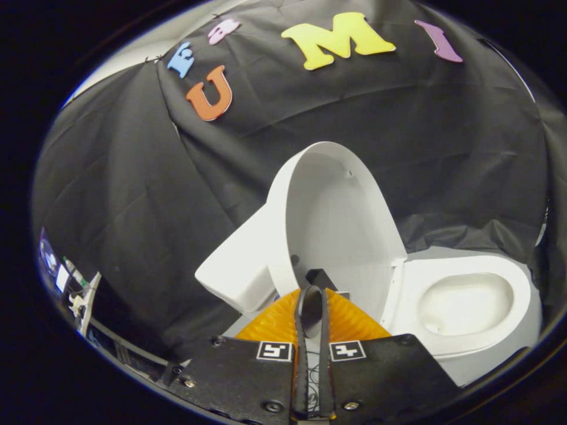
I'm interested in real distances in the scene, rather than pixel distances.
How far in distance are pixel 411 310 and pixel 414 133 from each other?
746mm

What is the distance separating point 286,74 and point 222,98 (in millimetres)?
392

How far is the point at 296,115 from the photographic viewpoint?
2.482 ft

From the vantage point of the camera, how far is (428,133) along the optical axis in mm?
547

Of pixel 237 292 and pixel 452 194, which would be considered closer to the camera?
pixel 237 292

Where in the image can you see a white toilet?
(463,307)

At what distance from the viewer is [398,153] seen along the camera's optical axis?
671 millimetres

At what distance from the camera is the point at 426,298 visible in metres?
0.300

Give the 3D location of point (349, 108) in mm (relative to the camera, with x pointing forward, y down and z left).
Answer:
(640, -500, -250)

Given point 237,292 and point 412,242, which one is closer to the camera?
point 237,292

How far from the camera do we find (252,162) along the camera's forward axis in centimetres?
101.1

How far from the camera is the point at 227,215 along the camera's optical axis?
1.310m

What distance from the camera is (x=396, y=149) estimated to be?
66.5 centimetres

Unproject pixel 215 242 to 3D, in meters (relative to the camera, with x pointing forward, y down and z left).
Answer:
(1.249, 0.231, 0.475)

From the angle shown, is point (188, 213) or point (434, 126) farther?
point (188, 213)

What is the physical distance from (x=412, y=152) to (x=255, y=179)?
2.694 feet

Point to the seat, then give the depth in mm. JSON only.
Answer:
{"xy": [467, 268], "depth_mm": 270}

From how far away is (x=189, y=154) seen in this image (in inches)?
42.93

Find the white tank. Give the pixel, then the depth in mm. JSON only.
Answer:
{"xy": [235, 272], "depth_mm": 202}

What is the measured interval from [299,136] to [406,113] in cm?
49.6
